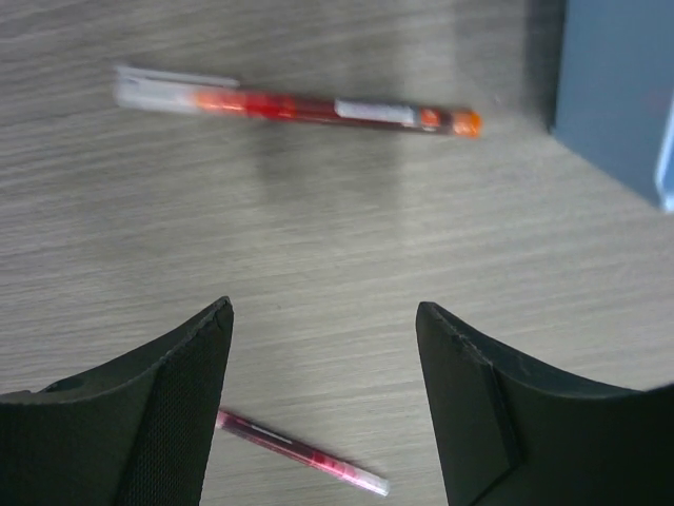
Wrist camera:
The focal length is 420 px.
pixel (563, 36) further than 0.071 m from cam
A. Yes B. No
A.
